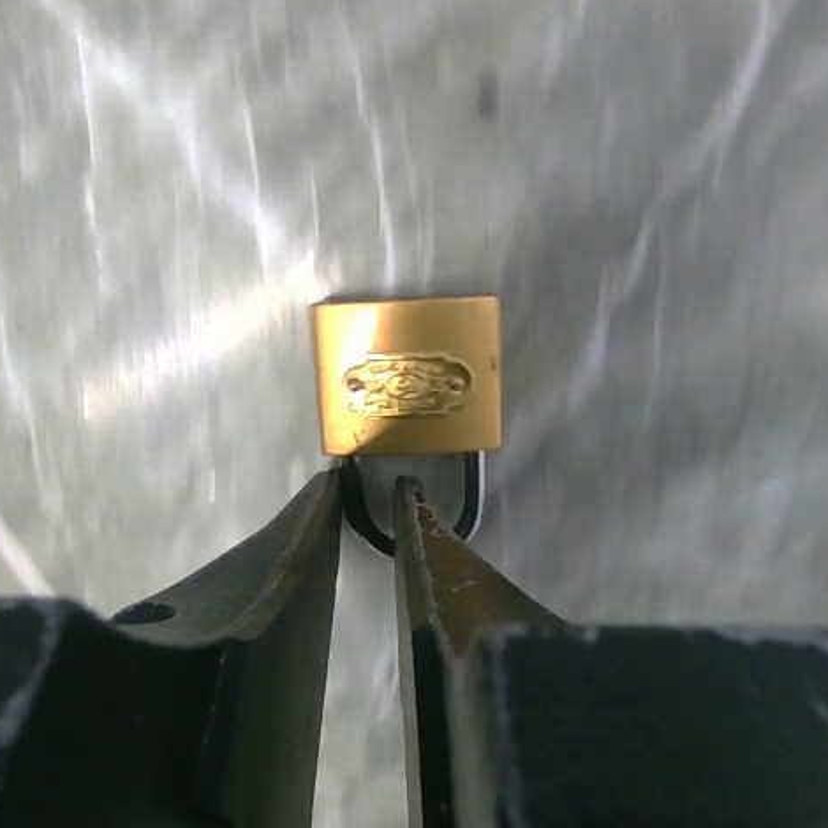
Estimate depth: the brass padlock. Answer in millimetres. Answer: 137 mm
Determine whether the brass padlock is narrower than 82 mm. (yes/no) Answer: Yes
